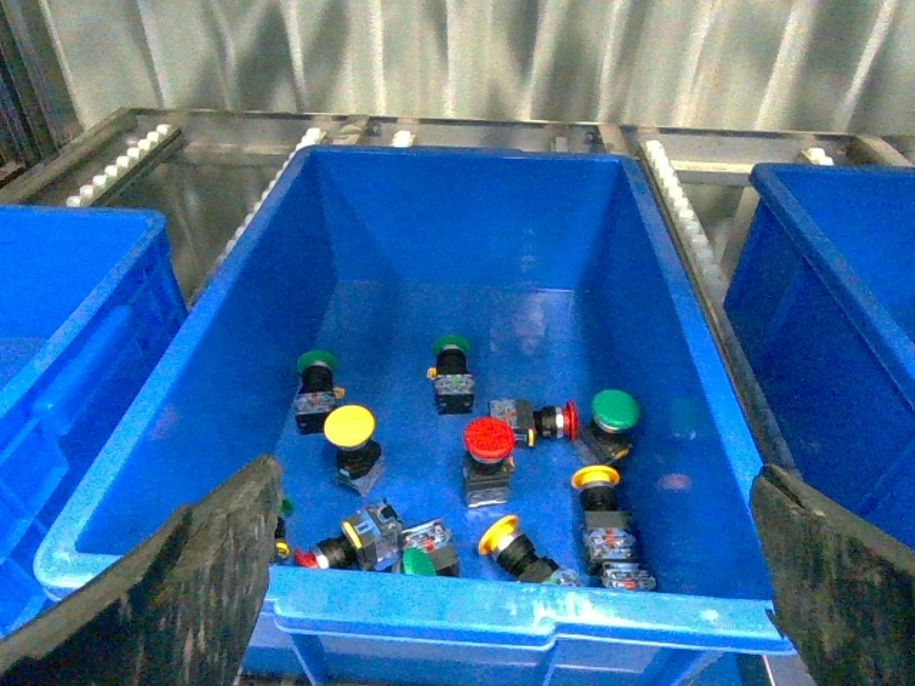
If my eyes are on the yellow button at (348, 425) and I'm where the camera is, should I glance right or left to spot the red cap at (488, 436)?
right
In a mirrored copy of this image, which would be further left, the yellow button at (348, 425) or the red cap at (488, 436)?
the red cap
